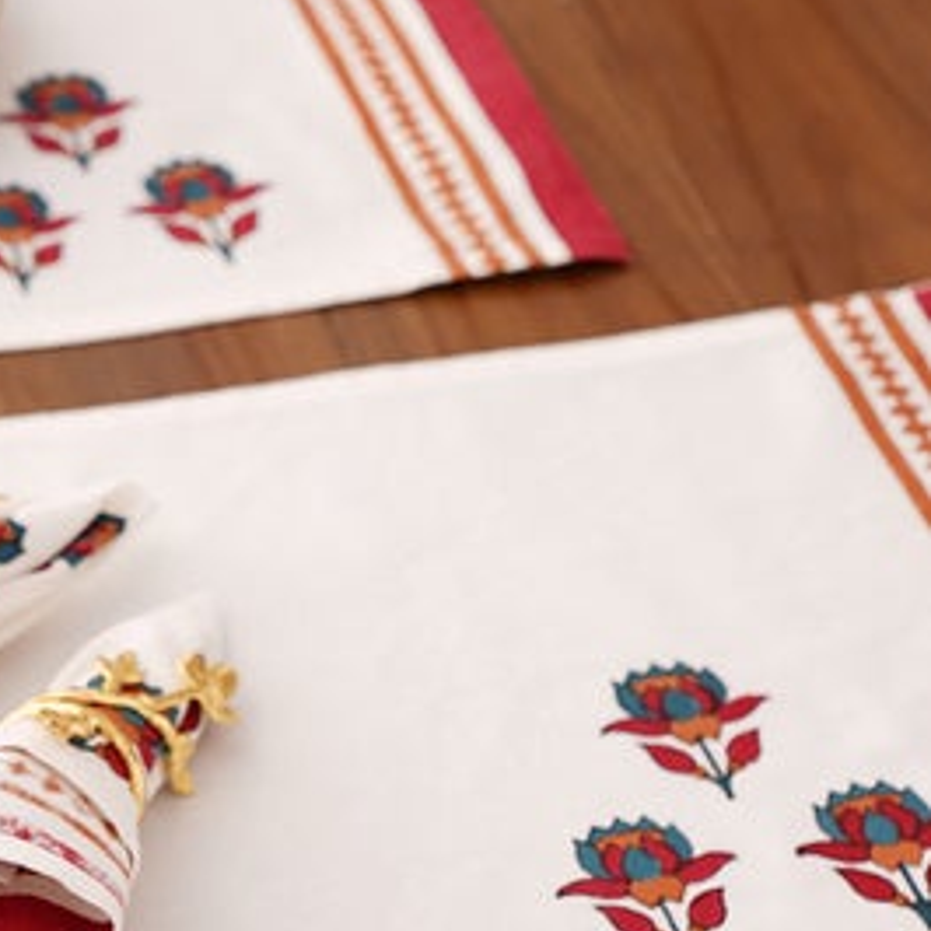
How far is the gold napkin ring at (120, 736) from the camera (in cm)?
113.4
